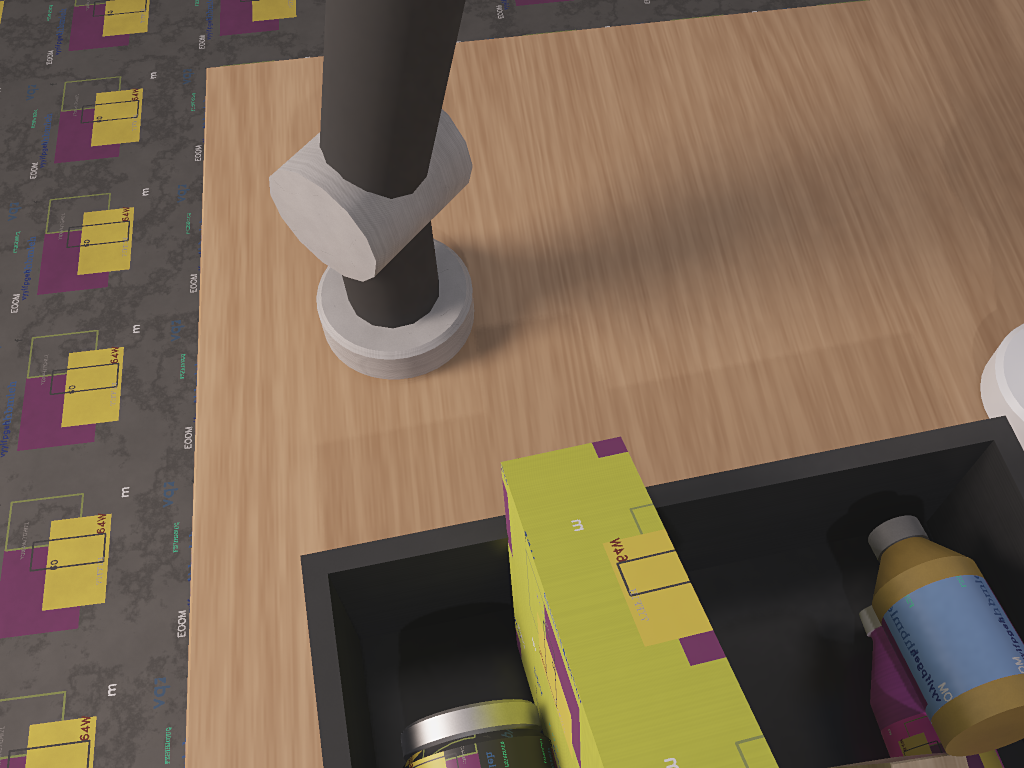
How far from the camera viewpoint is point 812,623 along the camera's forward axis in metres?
0.650

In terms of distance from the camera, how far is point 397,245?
0.630 meters

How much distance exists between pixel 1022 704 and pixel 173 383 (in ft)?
5.077

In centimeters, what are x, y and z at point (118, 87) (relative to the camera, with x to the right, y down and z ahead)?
(-81.5, -61.4, 216.3)

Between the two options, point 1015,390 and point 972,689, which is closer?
point 972,689

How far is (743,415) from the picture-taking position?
73.0 centimetres

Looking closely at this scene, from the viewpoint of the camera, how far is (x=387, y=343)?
2.374 feet

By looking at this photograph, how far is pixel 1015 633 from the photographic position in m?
0.527

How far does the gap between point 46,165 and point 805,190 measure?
1702mm

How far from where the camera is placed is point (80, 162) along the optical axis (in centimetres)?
205.9

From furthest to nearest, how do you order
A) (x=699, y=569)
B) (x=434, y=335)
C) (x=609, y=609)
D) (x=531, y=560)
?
(x=434, y=335) > (x=699, y=569) > (x=531, y=560) > (x=609, y=609)

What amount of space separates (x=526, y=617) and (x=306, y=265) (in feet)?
1.217

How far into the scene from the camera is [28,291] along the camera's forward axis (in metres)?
1.901

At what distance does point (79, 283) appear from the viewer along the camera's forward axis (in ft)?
6.259

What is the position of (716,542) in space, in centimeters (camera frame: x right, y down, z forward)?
(12.4, 9.6, 63.2)

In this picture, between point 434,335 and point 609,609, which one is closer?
point 609,609

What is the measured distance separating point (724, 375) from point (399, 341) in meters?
0.232
